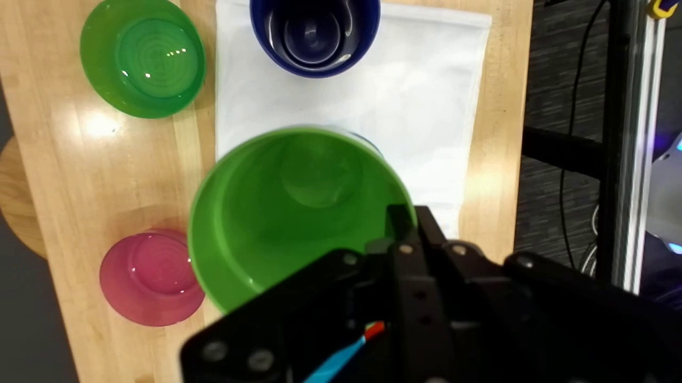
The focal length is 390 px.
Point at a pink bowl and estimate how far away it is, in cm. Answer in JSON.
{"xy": [152, 291], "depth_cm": 50.3}
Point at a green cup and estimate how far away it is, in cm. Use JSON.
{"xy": [297, 193], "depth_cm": 26.1}
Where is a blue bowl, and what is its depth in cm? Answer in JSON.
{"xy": [316, 33], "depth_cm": 41.4}
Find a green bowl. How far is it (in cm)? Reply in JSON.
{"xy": [143, 56], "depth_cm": 42.9}
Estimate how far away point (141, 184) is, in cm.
46.7
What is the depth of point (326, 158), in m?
0.25
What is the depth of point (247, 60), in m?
0.43
